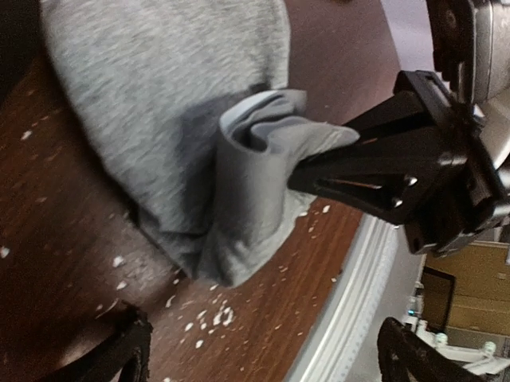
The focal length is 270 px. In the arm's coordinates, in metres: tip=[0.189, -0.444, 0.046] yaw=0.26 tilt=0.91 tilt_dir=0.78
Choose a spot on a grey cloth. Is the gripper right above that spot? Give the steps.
Grey cloth: at (151, 71)
Where the gripper would land: (206, 306)
Error right in the picture ≈ -0.037 m
Error up in the picture ≈ 0.093 m
Picture right, in the arm's axes = (cos(yaw), sin(yaw)) = (cos(0.26), sin(0.26)) = (0.966, 0.257)
Picture up, in the arm's axes = (-sin(yaw), cos(yaw)) = (-0.257, 0.966)
Move = error right * picture right + error up * picture up = -0.037 * (0.966, 0.257) + 0.093 * (-0.257, 0.966) = (-0.060, 0.080) m
Target = tip + move = (0.189, -0.444) + (-0.060, 0.080) = (0.129, -0.364) m
Length of the move = sqrt((-0.060)^2 + 0.080^2) = 0.100 m
Lined up (within 0.02 m)? 0.100 >= 0.02, so no
